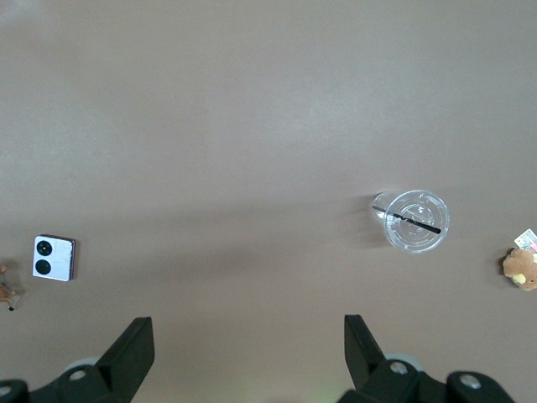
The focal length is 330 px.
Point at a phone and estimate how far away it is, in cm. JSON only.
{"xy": [53, 251], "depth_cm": 63.8}
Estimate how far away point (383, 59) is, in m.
0.59
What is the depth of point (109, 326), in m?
0.68
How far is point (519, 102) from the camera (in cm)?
58.8
